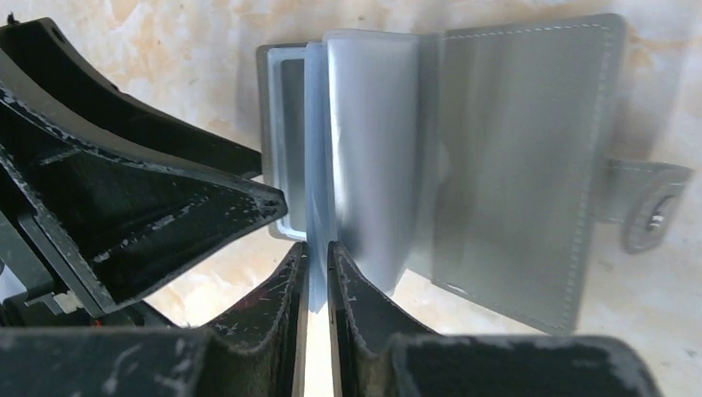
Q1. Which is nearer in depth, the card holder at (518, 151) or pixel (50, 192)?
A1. pixel (50, 192)

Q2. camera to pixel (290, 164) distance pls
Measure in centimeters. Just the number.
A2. 20.7

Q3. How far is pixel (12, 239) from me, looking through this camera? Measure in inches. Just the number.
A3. 5.2

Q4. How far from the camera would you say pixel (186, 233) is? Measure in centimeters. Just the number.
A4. 16.2

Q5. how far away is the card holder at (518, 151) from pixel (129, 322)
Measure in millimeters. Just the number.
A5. 358

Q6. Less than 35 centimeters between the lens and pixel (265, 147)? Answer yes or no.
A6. Yes

